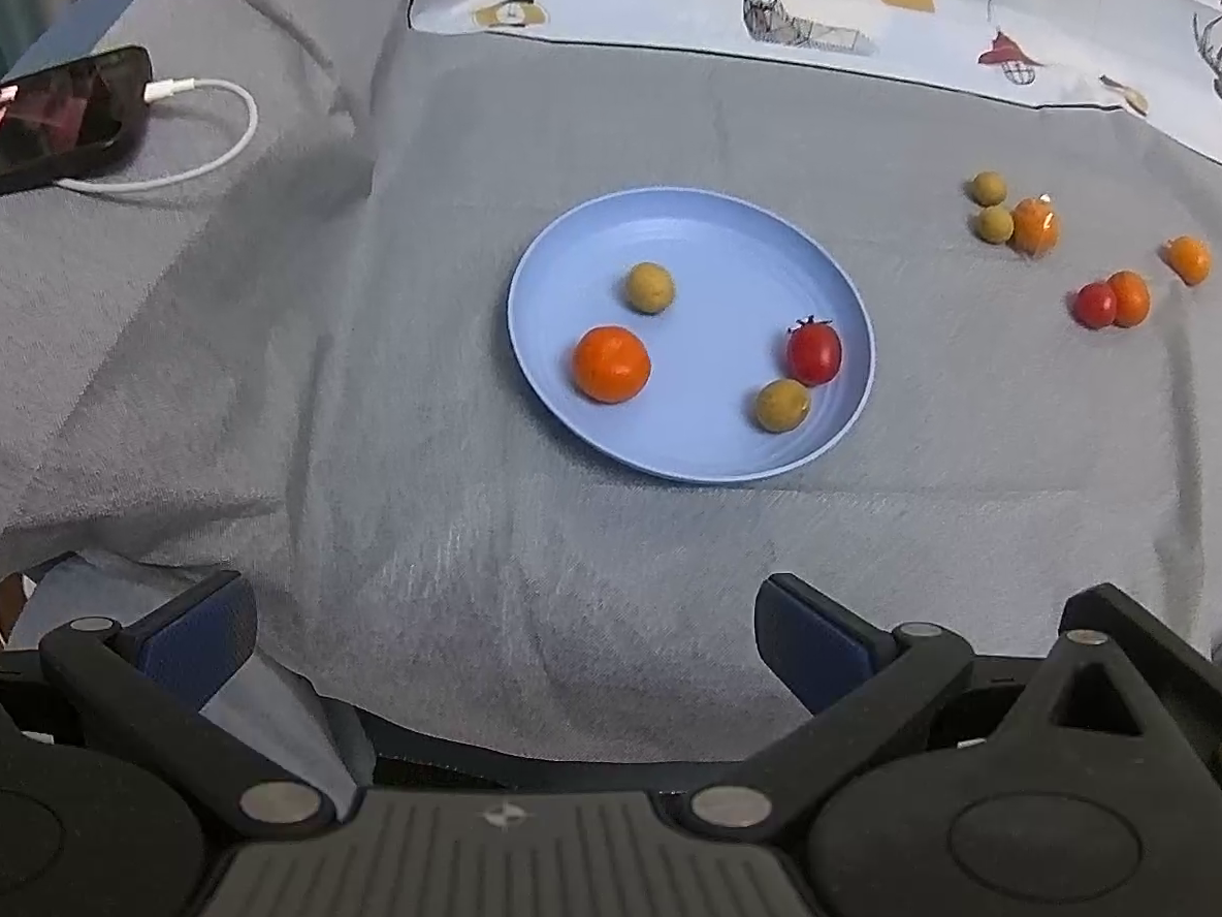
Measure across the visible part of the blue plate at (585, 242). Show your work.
True size ≈ 19.7 cm
Edge pixels: (508, 290), (872, 382)
Size in the image = sqrt((872 - 508)^2 + (382 - 290)^2) = 375 px
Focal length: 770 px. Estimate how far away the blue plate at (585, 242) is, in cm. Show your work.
Depth = focal length * true size / size in the image = 770 * 19.7 / 375 = 40.5 cm
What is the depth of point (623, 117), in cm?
52.5
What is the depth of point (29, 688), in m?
0.080
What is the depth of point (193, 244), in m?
0.286
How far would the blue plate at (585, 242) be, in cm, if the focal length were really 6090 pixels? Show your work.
Depth = focal length * true size / size in the image = 6090 * 19.7 / 375 = 319.9 cm
